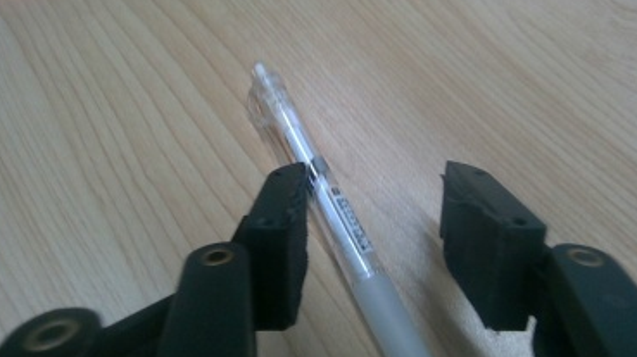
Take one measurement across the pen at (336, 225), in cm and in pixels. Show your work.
Physical span ≈ 1.2 cm
Edges: (323, 232), (354, 216)
Span in pixels = √((354 − 323)² + (232 − 216)²) = 35 px
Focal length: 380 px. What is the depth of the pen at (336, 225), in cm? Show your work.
Depth = focal length × physical span ÷ span in pixels = 380 × 1.2 ÷ 35 = 13.0 cm
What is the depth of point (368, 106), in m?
0.146
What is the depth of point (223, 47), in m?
0.167
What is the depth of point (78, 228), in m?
0.135
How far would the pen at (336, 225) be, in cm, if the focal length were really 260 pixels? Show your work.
Depth = focal length × physical span ÷ span in pixels = 260 × 1.2 ÷ 35 = 8.9 cm
